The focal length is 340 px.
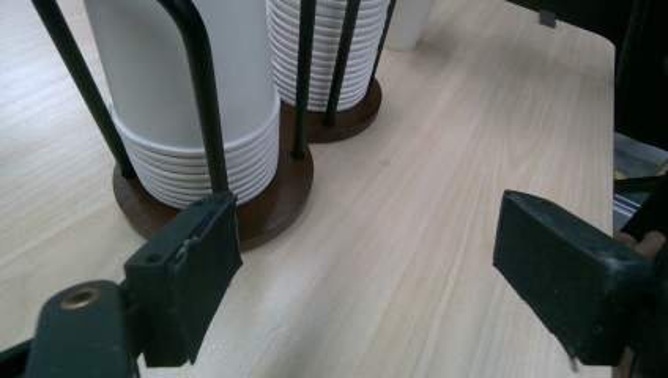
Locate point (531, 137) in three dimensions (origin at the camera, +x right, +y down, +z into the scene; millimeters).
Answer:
(160, -42, 276)

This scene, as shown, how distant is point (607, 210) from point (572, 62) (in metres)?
0.223

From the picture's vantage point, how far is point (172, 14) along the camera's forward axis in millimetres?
83

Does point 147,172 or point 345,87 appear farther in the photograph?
point 345,87

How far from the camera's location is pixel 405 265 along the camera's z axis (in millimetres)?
185

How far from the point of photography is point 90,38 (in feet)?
0.881

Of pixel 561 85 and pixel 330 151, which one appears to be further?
pixel 561 85

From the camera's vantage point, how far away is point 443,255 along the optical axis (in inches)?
7.57

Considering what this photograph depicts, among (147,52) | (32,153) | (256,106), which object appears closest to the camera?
(147,52)

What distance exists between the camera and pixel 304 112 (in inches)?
7.12

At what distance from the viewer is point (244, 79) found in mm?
132

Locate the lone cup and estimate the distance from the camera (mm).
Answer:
(410,19), 308 mm

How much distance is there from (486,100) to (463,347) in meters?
0.219

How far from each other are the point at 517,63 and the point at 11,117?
0.423 m

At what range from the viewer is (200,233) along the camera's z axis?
74 millimetres

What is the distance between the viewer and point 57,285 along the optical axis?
0.495 ft

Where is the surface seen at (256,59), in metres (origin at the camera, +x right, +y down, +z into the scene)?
(-0.030, -0.051, 0.133)

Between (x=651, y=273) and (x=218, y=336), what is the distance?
0.147m
